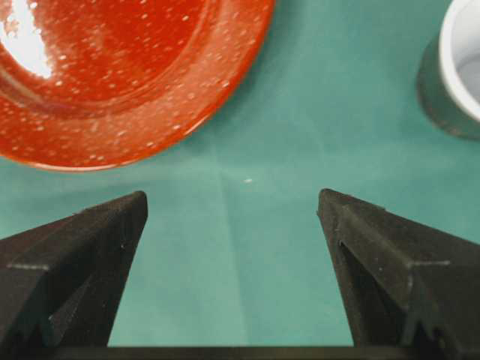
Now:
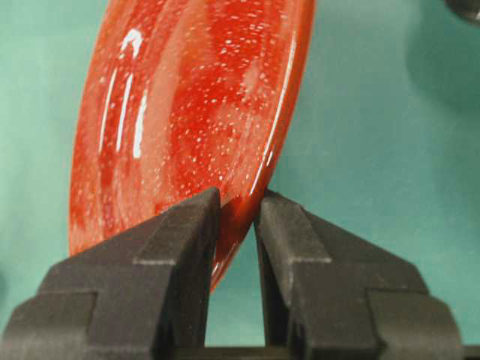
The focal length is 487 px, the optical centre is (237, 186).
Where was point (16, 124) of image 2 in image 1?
out of view
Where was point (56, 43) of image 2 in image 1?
out of view
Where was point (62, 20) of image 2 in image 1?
out of view
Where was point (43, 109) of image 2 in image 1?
out of view
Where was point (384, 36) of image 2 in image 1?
out of view
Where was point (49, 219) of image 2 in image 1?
out of view
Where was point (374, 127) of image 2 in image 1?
out of view
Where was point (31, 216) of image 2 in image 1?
out of view
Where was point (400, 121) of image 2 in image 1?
out of view
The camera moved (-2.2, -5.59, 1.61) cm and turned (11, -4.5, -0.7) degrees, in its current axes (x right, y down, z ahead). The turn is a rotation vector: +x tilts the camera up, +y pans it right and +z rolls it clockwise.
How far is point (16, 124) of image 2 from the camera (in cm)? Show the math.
Match in image 1: out of view, so can't triangulate
Estimated depth ~ 36.4 cm
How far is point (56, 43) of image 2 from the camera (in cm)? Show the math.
Match in image 1: out of view, so can't triangulate
Estimated depth ~ 36.9 cm
